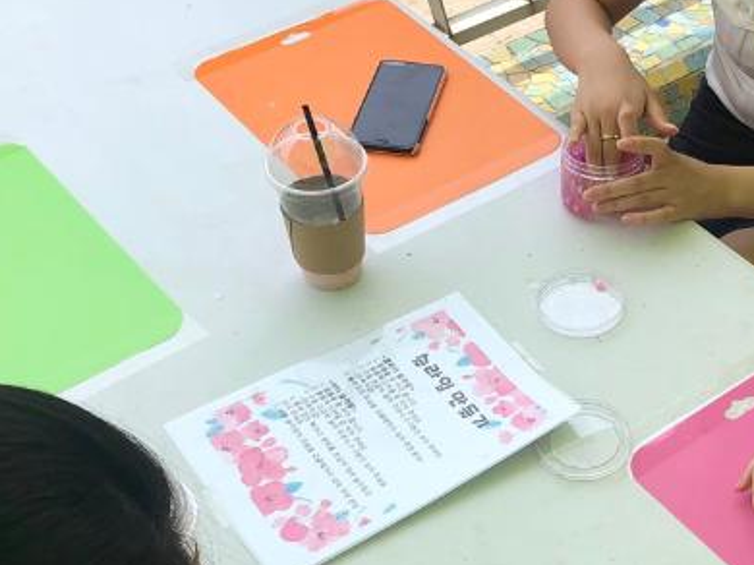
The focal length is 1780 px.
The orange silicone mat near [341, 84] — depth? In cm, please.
Looks like 179.9 centimetres.

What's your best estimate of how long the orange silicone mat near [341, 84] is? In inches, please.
I'd put the orange silicone mat near [341, 84] at 14.1 inches.

